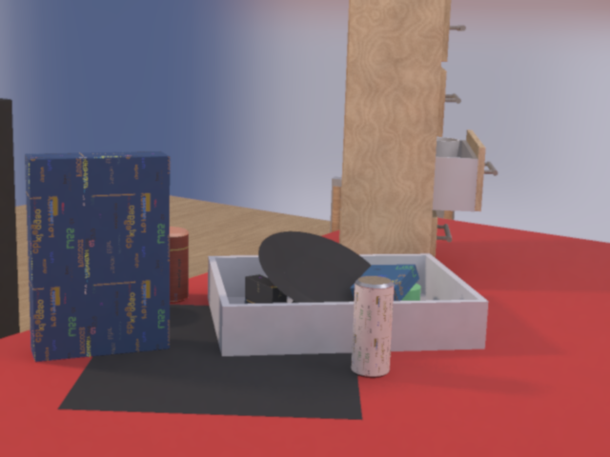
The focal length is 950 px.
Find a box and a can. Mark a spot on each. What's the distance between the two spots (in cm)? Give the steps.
Box: at (97, 253), depth ~ 132.9 cm
Can: at (372, 327), depth ~ 128.9 cm
Difference in the image plane ~ 39.4 cm
Depth difference = 132.9 - 128.9 = 4.0 cm
Total distance = sqrt(difference in the image plane**2 + depth difference**2) = sqrt(39.4**2 + 4.0**2) = 39.6 cm
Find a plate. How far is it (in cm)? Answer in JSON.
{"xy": [311, 267], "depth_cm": 154.8}
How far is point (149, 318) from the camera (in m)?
1.377
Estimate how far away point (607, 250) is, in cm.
212.2
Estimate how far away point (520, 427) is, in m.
1.162
